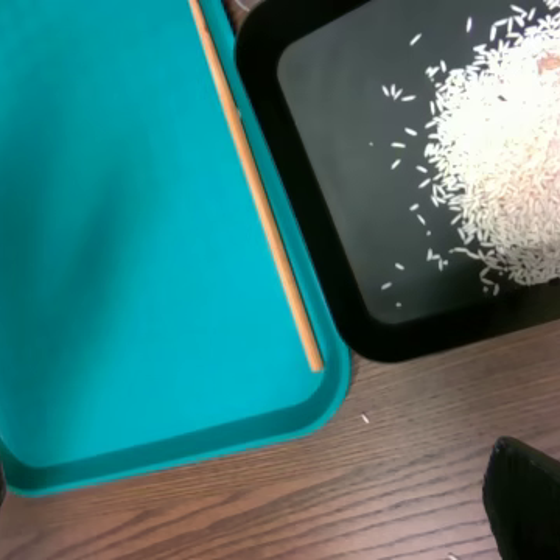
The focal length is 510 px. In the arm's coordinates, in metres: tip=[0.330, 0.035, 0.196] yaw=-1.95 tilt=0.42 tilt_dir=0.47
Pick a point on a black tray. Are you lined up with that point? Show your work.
Black tray: at (324, 49)
Where the gripper would land: (358, 288)
Offset right in the image ≈ -0.023 m
Offset up in the image ≈ 0.129 m
Image right, in the arm's axes = (cos(yaw), sin(yaw)) = (cos(-1.95), sin(-1.95)) = (-0.370, -0.929)
Image up, in the arm's axes = (-sin(yaw), cos(yaw)) = (0.929, -0.370)
Move = offset right × image right + offset up × image up = -0.023 × (-0.370, -0.929) + 0.129 × (0.929, -0.370) = (0.128, -0.026) m
Target = tip + move = (0.330, 0.035) + (0.128, -0.026) = (0.458, 0.009) m
Length of the move = √(0.128² + (-0.026)²) = 0.131 m
Lined up (within 0.02 m)? 0.131 ≥ 0.02, so no
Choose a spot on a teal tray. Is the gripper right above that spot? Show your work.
Teal tray: at (36, 122)
Where the gripper would land: (358, 288)
Offset right in the image ≈ -0.218 m
Offset up in the image ≈ 0.099 m
Image right, in the arm's axes = (cos(yaw), sin(yaw)) = (cos(-1.95), sin(-1.95)) = (-0.370, -0.929)
Image up, in the arm's axes = (-sin(yaw), cos(yaw)) = (0.929, -0.370)
Move = offset right × image right + offset up × image up = -0.218 × (-0.370, -0.929) + 0.099 × (0.929, -0.370) = (0.173, 0.166) m
Target = tip + move = (0.330, 0.035) + (0.173, 0.166) = (0.503, 0.201) m
Length of the move = √(0.173² + 0.166²) = 0.240 m
Lined up (within 0.02 m)? 0.240 ≥ 0.02, so no
